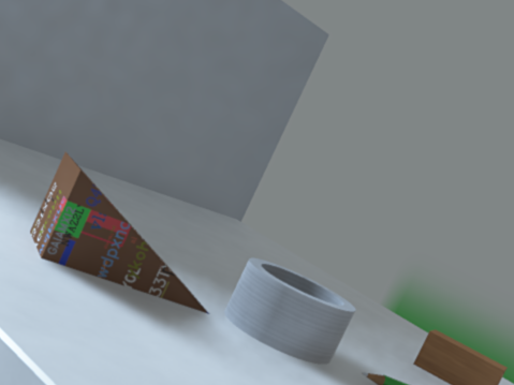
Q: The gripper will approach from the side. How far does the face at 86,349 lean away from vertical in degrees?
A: 90°
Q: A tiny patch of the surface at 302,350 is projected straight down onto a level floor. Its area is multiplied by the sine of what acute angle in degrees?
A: 0°
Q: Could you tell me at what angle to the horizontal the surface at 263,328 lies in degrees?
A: 90°
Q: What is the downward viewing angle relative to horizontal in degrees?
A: 4°
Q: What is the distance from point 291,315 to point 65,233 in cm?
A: 17.7 cm
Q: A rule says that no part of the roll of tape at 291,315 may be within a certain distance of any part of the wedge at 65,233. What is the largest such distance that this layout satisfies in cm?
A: 1.8 cm
